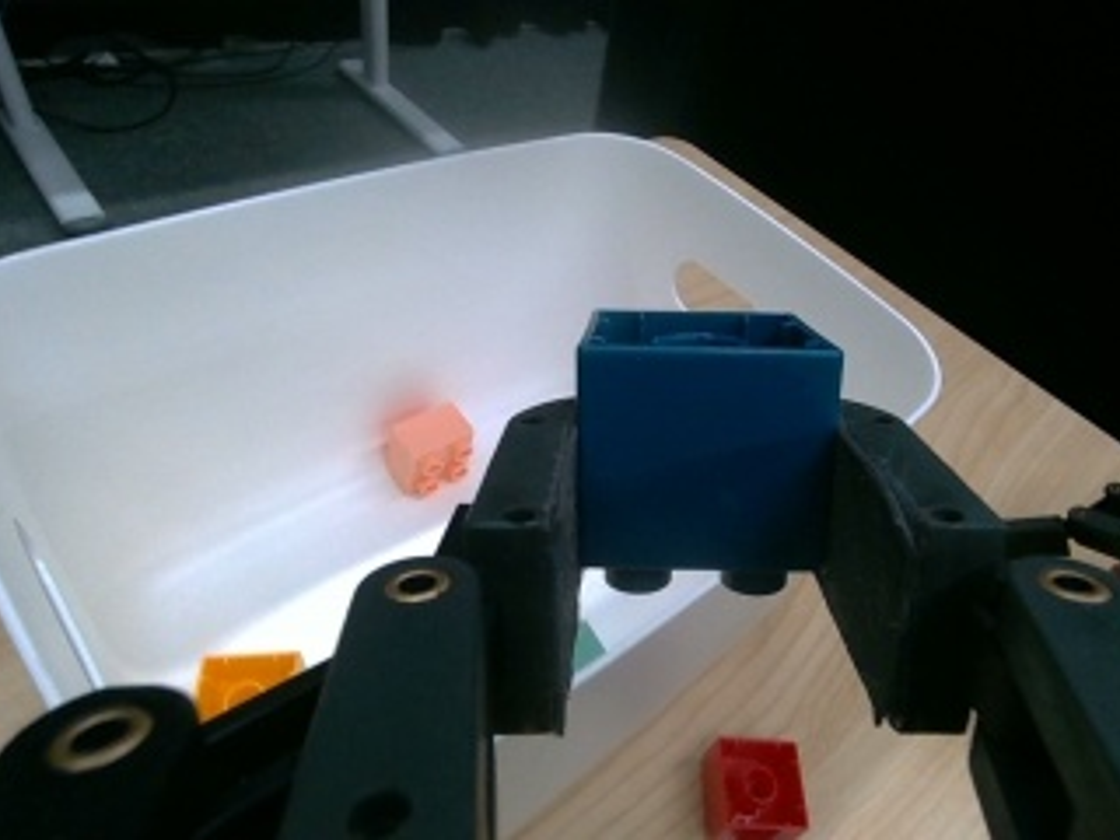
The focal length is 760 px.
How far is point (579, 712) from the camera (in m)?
0.180
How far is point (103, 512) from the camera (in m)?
0.254
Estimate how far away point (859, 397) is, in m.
0.288
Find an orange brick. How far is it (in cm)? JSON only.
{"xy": [239, 673], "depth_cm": 25.8}
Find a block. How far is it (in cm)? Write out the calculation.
Position in the image: (428, 439)
Endpoints: (388, 468), (471, 431)
Size in the image = sqrt((471 - 388)^2 + (468 - 431)^2) = 91 px
Physical size ≈ 4.1 cm
Distance from the camera = focal length * physical size / size in the image = 760 * 4.1 / 91 = 34.2 cm
